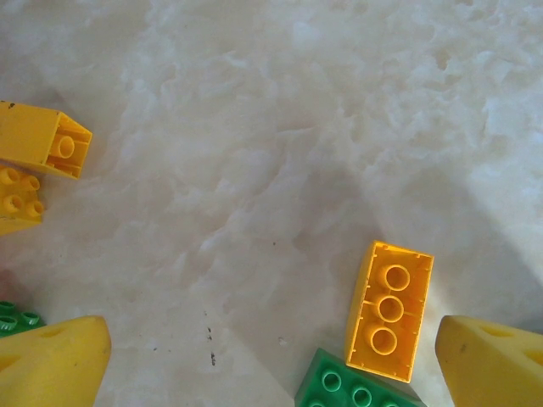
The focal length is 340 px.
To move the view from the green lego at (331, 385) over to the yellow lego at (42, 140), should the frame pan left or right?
Left.

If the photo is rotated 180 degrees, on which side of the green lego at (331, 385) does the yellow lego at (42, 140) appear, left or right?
Right.

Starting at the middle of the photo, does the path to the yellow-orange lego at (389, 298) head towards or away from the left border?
Away from.

